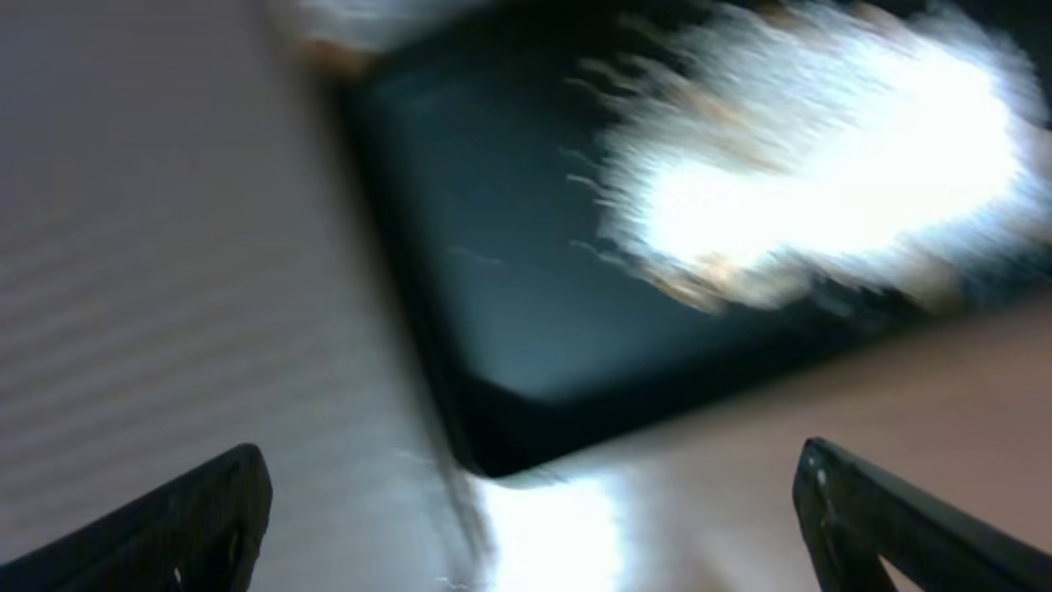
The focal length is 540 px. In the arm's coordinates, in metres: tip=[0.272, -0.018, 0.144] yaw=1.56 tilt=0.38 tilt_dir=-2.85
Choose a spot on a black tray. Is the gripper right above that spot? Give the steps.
Black tray: pixel (567, 354)
Spot straight below the gripper: (561, 347)
Offset right in the image ≈ 0.003 m
Offset up in the image ≈ -0.003 m
Image right, in the arm's axes = (cos(yaw), sin(yaw)) = (cos(1.56), sin(1.56)) = (0.011, 1.000)
Image up, in the arm's axes = (-sin(yaw), cos(yaw)) = (-1.000, 0.011)
Move = offset right × image right + offset up × image up = 0.003 × (0.011, 1.000) + (-0.003) × (-1.000, 0.011) = (0.003, 0.003) m
New position = tip + move = (0.272, -0.018) + (0.003, 0.003) = (0.275, -0.015) m
Distance to move = √(0.003² + 0.003²) = 0.004 m
Lined up (within 0.02 m)? 0.004 < 0.02, so yes
